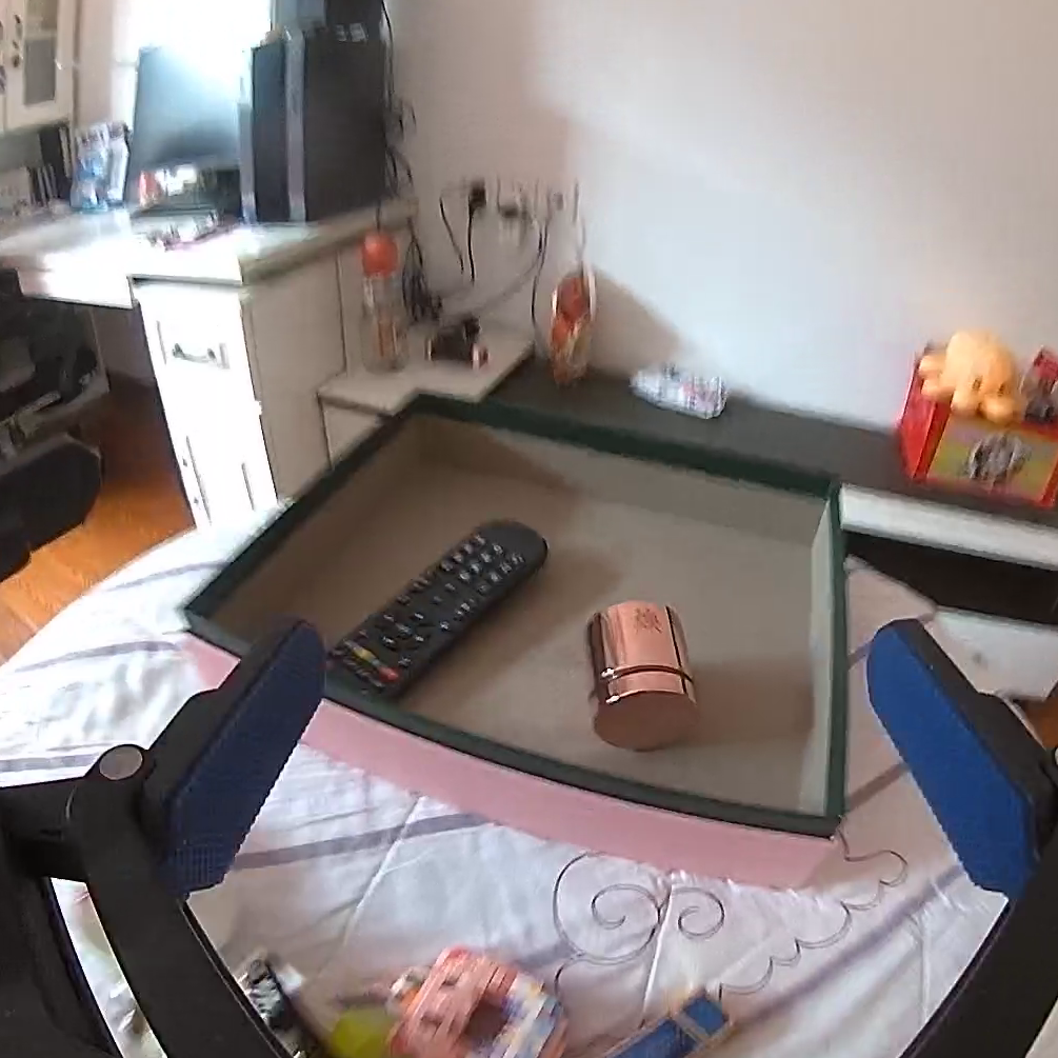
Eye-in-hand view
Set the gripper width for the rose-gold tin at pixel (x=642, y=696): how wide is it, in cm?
It's about 3.9cm across.
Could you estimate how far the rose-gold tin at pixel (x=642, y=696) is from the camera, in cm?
Close to 24.0cm.
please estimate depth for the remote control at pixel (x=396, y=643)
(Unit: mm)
About 285mm.
